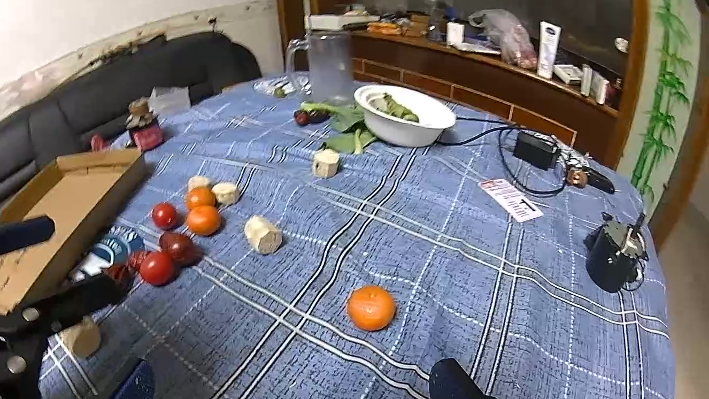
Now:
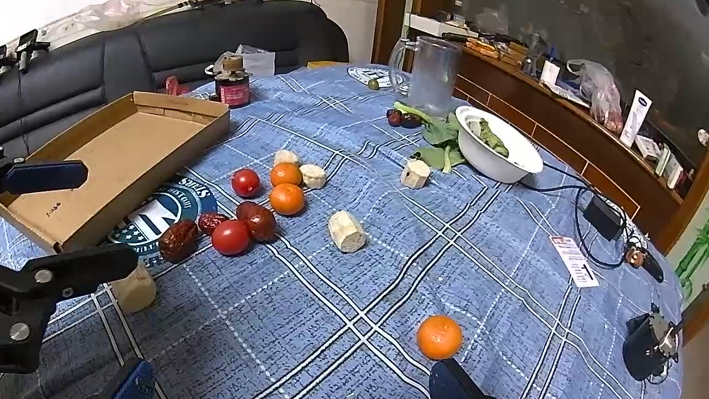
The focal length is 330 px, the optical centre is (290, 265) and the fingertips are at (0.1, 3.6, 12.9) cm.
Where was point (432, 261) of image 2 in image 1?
[353, 239]
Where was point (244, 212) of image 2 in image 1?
[164, 242]
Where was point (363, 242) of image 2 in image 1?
[281, 239]
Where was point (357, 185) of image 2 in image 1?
[269, 190]
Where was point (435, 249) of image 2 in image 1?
[355, 227]
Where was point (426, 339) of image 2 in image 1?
[356, 312]
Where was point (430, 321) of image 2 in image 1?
[356, 294]
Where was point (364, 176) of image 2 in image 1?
[275, 179]
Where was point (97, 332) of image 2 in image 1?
[58, 383]
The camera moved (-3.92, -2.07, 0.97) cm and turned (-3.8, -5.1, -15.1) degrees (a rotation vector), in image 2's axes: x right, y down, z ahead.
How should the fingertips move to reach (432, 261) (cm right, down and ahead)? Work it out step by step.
Same point in image 1: (353, 239)
Lens distortion: too large to triangulate
Estimated depth ≈ 28.9 cm
Right of the camera ≈ 13.2 cm
Down from the camera ≈ -0.4 cm
Offset = (right, down, depth) - fingertips = (13.2, -0.4, 28.9) - (0.1, 3.6, 12.9) = (13.1, -4.0, 16.0) cm
Is that point where the fingertips would close? no
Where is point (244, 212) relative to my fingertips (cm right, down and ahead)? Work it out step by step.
Same point in image 1: (164, 242)
Lens distortion: too large to triangulate
Estimated depth ≈ 29.2 cm
Right of the camera ≈ -4.2 cm
Down from the camera ≈ -4.8 cm
Offset = (right, down, depth) - fingertips = (-4.2, -4.8, 29.2) - (0.1, 3.6, 12.9) = (-4.3, -8.4, 16.3) cm
Is that point where the fingertips would close? no
